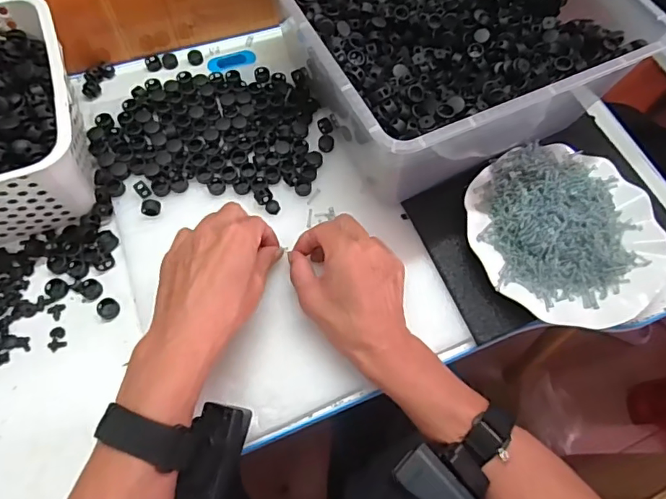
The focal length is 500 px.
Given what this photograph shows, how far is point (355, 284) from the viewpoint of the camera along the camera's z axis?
0.399 metres

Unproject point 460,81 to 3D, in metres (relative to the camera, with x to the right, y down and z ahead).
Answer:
(0.133, -0.175, 0.498)

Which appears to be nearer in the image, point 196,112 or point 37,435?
point 37,435

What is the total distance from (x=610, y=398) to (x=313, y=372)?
0.922m

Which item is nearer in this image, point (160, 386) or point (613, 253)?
point (160, 386)

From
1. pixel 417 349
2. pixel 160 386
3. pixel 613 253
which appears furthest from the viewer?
pixel 613 253

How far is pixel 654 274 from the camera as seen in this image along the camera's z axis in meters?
0.445

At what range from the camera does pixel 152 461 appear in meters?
0.327

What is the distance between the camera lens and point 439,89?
492 mm

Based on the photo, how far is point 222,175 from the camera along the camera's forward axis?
0.505 metres

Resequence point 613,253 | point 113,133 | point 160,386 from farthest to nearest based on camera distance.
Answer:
point 113,133 > point 613,253 > point 160,386

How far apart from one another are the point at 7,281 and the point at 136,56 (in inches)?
11.19

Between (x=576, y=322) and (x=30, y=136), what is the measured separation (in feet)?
1.602

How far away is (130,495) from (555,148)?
1.536 ft

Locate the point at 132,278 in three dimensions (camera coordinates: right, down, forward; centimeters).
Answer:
(-18.2, 2.4, 47.3)

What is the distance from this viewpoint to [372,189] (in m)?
0.481

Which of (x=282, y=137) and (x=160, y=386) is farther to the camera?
(x=282, y=137)

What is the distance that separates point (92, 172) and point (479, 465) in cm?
43.1

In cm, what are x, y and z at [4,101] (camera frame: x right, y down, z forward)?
(-27.8, -12.7, 43.0)

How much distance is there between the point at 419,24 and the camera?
0.524m

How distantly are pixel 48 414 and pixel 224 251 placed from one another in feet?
0.682

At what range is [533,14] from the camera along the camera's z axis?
0.506 metres

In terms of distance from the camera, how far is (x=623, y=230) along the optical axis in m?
0.475
